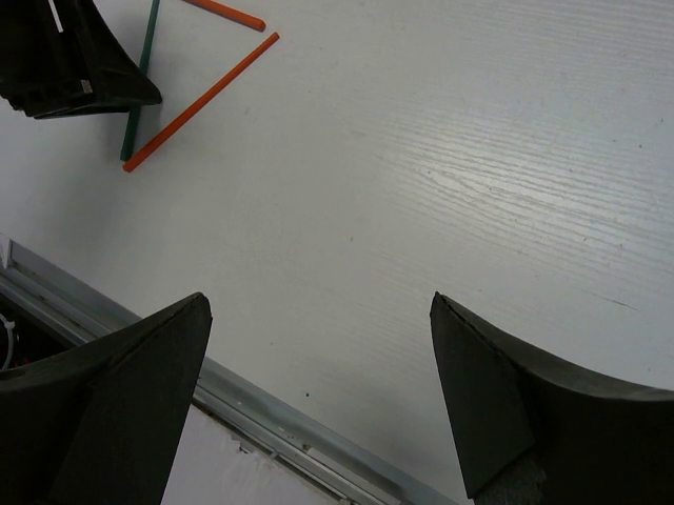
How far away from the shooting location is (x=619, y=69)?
247 mm

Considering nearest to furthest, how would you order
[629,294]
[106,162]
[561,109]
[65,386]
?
[65,386] → [629,294] → [561,109] → [106,162]

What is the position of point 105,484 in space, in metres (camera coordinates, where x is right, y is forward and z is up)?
(-0.047, 0.083, -0.046)

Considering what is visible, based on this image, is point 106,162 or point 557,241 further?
point 106,162

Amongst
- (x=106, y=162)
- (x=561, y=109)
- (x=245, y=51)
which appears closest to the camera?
(x=561, y=109)

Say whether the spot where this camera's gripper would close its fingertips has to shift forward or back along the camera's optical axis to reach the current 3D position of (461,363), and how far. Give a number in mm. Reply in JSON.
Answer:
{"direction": "back", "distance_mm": 35}

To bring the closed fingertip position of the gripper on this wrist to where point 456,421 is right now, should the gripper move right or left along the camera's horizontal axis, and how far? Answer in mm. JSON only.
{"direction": "right", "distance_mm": 41}

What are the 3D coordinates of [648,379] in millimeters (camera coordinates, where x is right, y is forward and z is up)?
(176, 231, -68)

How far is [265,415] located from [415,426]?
118 mm

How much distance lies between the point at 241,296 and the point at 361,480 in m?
0.16

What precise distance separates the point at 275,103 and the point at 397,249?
15.8 cm

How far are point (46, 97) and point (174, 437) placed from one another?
30.2cm

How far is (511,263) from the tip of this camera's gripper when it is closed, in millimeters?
163

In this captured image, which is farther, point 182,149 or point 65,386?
point 182,149

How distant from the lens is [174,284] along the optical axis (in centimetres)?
36.0

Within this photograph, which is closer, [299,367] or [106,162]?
[299,367]

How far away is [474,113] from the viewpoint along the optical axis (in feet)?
0.91

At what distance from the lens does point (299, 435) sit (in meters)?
0.31

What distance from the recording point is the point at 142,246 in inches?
14.82

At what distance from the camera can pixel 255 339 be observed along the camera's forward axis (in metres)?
0.33

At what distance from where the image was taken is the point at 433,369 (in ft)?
0.90

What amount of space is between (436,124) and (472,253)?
0.09 meters

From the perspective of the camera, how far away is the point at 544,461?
6.9cm

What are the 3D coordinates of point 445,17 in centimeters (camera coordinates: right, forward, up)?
(7.7, 28.8, 17.1)

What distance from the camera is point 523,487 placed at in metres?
0.08

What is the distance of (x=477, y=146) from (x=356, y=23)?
0.451 ft

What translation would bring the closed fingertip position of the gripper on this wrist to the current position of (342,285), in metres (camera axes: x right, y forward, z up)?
(0.010, 0.153, -0.003)
